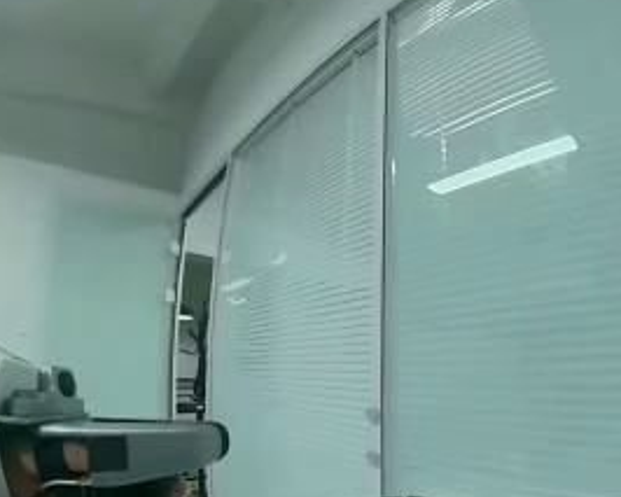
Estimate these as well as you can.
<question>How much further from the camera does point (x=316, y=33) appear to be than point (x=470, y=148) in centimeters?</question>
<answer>73.5 cm, approximately.</answer>
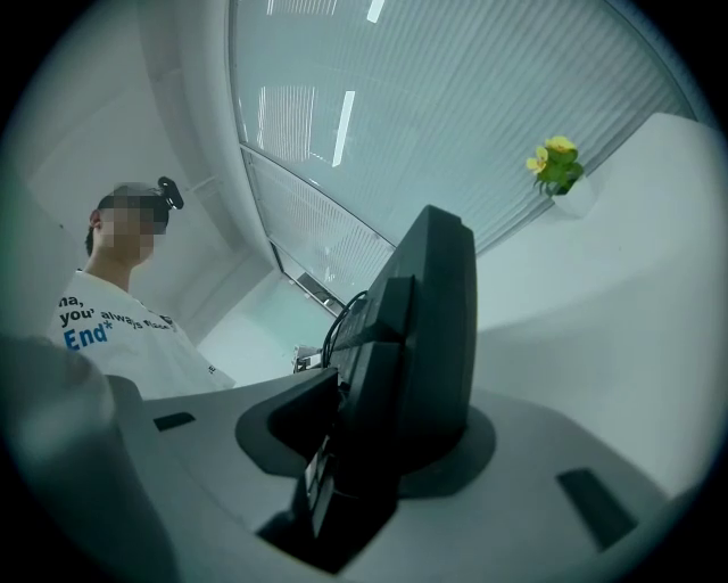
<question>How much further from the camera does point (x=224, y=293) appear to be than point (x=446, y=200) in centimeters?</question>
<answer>169.3 cm, approximately.</answer>
